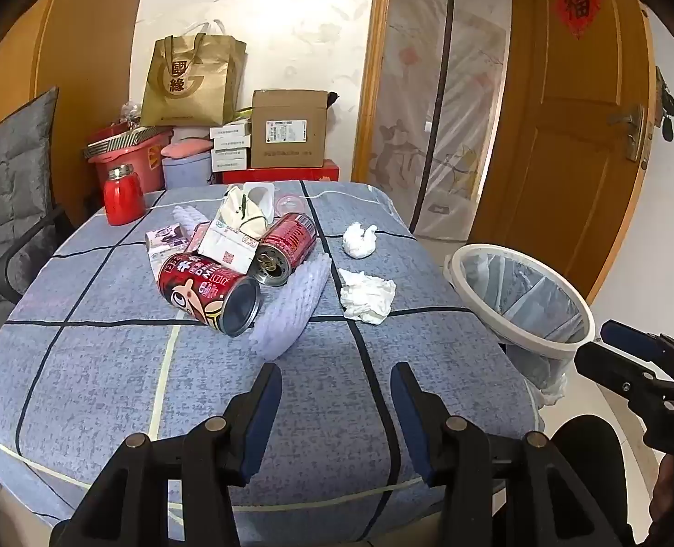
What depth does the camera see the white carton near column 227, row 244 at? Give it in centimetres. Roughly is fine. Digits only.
24
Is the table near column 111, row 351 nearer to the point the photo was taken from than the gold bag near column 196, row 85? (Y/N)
Y.
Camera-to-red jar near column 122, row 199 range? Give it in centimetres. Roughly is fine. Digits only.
38
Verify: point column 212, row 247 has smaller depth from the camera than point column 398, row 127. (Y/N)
Y.
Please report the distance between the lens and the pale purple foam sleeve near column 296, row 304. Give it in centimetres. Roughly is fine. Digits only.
22
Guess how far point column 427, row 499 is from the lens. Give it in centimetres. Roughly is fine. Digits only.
18
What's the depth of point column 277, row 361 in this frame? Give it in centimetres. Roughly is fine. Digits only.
20
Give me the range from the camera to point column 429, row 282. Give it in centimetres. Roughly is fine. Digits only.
31
